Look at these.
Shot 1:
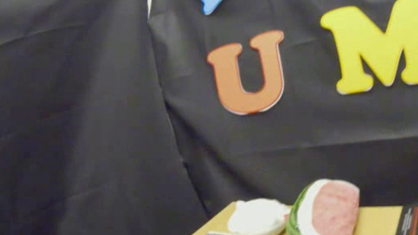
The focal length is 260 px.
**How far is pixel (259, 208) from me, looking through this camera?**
Maybe 64.5 cm.

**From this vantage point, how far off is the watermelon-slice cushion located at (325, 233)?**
Looks like 42.4 cm.

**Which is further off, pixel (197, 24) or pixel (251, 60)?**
Pixel (197, 24).

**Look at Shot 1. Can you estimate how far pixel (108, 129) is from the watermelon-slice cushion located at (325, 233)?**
Close to 94.4 cm.

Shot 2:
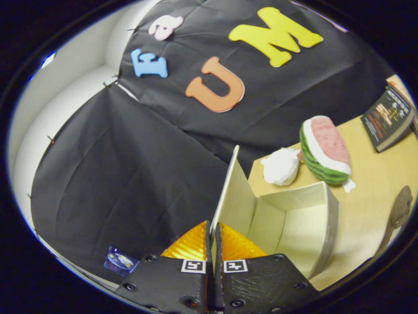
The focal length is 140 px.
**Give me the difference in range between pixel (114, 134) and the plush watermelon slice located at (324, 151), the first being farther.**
Pixel (114, 134) is farther by 52.1 cm.

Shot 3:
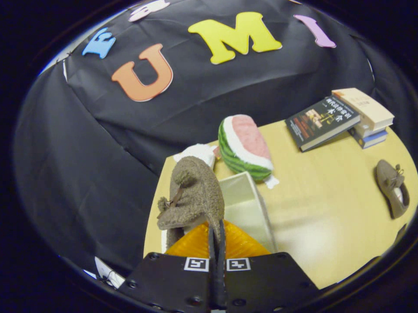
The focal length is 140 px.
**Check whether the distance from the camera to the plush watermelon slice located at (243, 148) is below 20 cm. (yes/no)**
no

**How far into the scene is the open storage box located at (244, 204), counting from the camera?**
Estimated at 35.6 cm.

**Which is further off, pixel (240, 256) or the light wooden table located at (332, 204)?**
The light wooden table located at (332, 204), it's more distant.

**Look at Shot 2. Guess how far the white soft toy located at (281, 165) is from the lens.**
The white soft toy located at (281, 165) sits about 48.6 cm away.

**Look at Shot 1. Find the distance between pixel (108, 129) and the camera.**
I'd say 106.5 cm.

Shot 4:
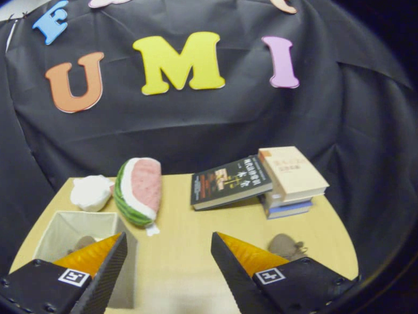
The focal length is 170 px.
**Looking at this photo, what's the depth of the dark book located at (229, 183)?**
The depth is 55.3 cm.

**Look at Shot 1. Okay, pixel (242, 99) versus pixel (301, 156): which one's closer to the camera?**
That's pixel (301, 156).

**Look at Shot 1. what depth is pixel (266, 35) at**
The depth is 88.8 cm.

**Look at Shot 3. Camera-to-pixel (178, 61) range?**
Estimated at 49.6 cm.

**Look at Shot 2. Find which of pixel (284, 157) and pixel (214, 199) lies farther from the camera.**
Pixel (214, 199), it's more distant.

